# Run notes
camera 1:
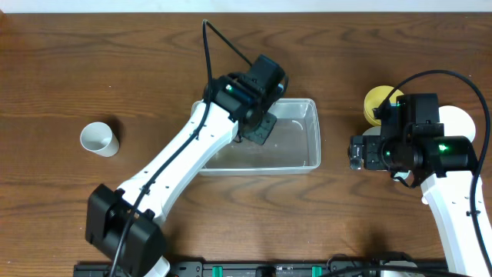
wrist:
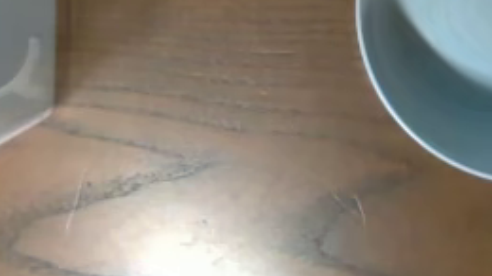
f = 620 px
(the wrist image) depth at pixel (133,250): 0.283 meters.
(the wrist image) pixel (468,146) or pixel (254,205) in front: Pixel (468,146).
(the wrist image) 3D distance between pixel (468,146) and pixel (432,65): 0.042 meters.
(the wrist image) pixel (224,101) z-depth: 0.262 meters.
